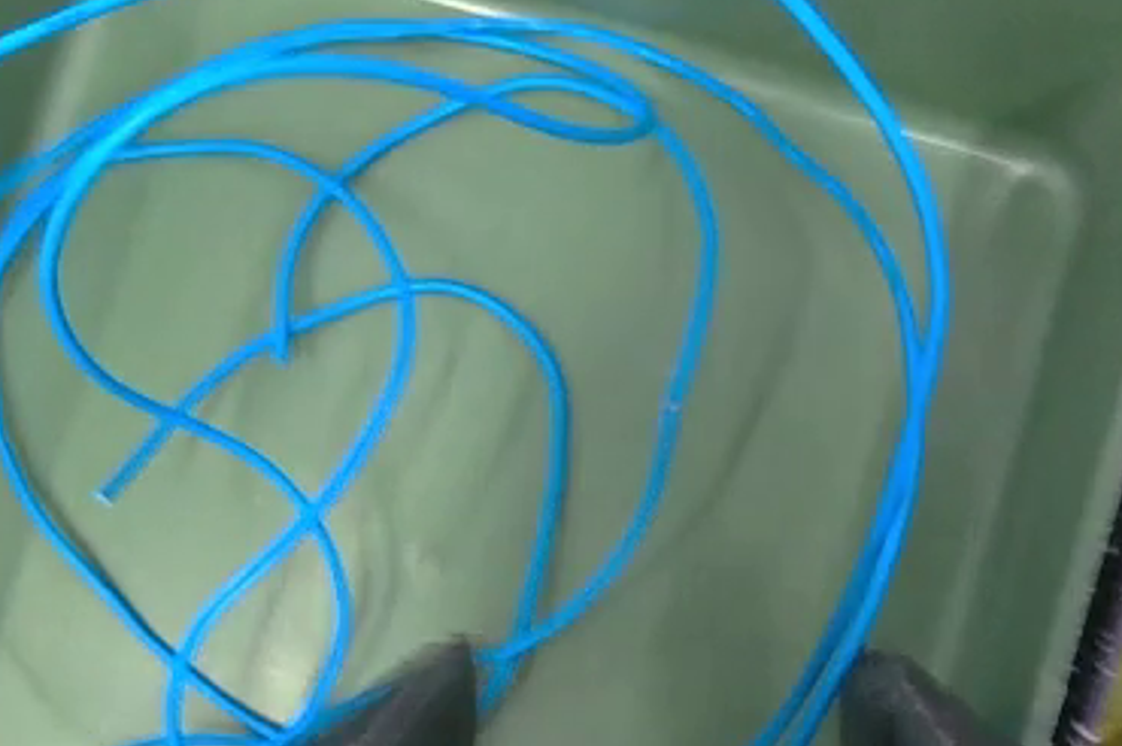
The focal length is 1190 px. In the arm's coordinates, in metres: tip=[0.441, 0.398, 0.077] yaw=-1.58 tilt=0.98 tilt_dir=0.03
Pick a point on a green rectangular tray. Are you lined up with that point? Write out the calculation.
Green rectangular tray: at (1050, 62)
Spot straight below the gripper: (684, 678)
Error right in the picture ≈ 0.053 m
Error up in the picture ≈ 0.087 m
Picture right, in the arm's axes = (cos(yaw), sin(yaw)) = (cos(-1.58), sin(-1.58)) = (-0.009, -1.000)
Picture up, in the arm's axes = (-sin(yaw), cos(yaw)) = (1.000, -0.009)
Move = error right * picture right + error up * picture up = 0.053 * (-0.009, -1.000) + 0.087 * (1.000, -0.009) = (0.087, -0.054) m
Target = tip + move = (0.441, 0.398) + (0.087, -0.054) = (0.528, 0.344) m
Distance to move = sqrt(0.087^2 + (-0.054)^2) = 0.102 m
Lined up (within 0.02 m)? 0.102 >= 0.02, so no
